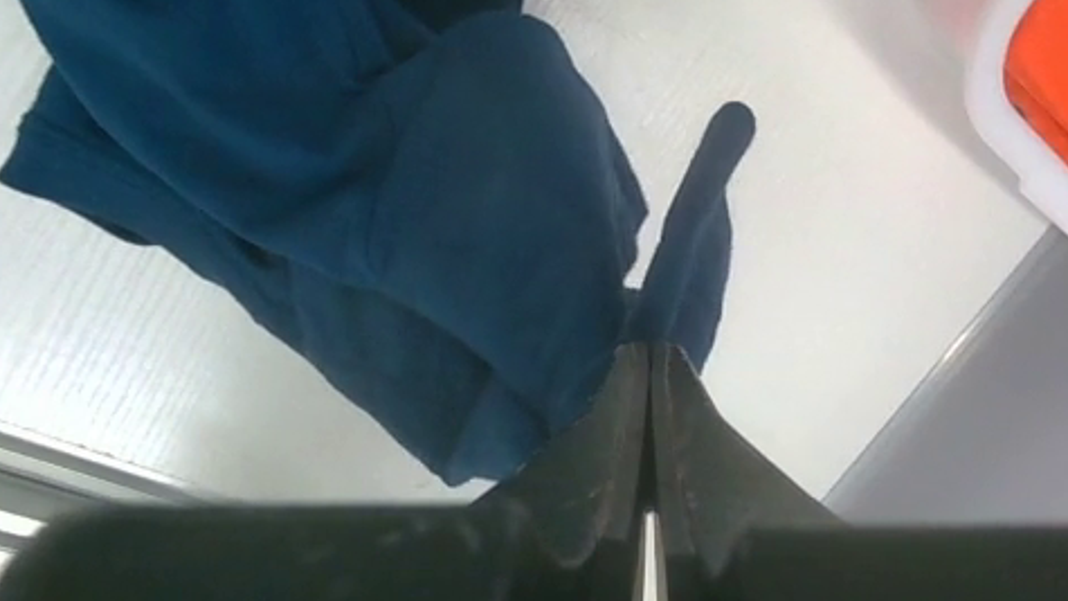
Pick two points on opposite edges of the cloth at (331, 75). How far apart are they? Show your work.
True size ≈ 17.7 cm
Edges: (20, 130), (554, 36)
Size in the image = √((554 − 20)² + (130 − 36)²) = 542 px
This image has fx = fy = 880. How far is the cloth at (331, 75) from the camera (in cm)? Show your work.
Distance from the camera = focal length × true size ÷ size in the image = 880 × 17.7 ÷ 542 = 28.7 cm
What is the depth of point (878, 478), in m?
0.526
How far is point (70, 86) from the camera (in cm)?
26.0
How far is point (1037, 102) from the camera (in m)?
0.383
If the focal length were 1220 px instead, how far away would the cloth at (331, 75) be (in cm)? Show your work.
Distance from the camera = focal length × true size ÷ size in the image = 1220 × 17.7 ÷ 542 = 39.8 cm
